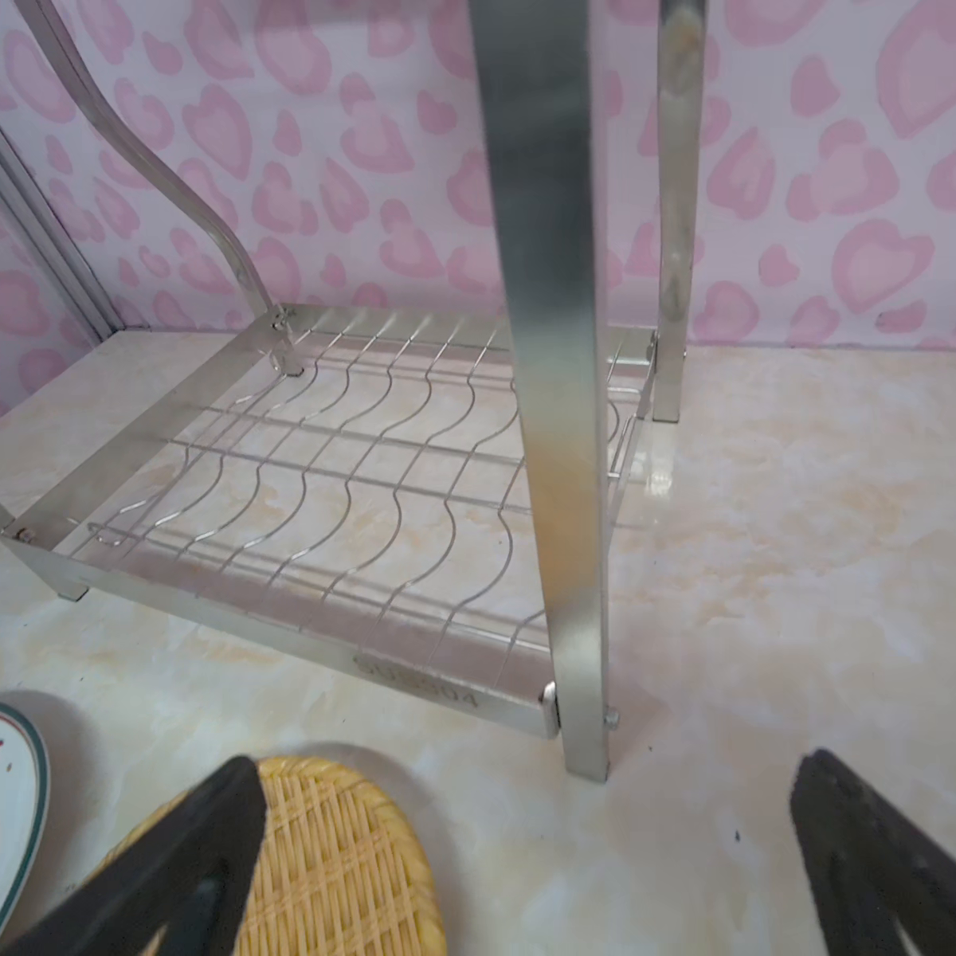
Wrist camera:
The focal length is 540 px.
<question>For a narrow frame that holds only half the photo, right or left, which half should go in so the part of the dish rack near (302, 506) is excluded?</question>
<answer>right</answer>
<question>Which side of the dish rack near (302, 506) would you tap to send it toward the middle of the picture, right or left?</question>
<answer>left</answer>
